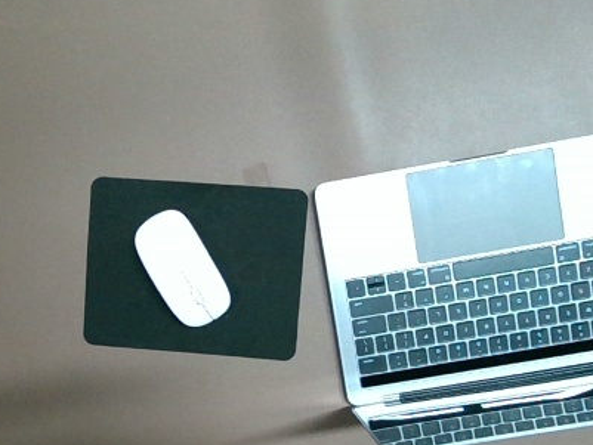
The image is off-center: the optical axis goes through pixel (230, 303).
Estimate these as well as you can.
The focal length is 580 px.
### Report the vector from the camera to the laptop as three numbers in centimeters, with axes x right, y up, z forward.
(24.6, 2.0, 52.7)

### Using the camera axes x right, y up, z forward, what are the x, y, z coordinates of the white mouse in centimeters?
(-5.4, 4.7, 52.6)

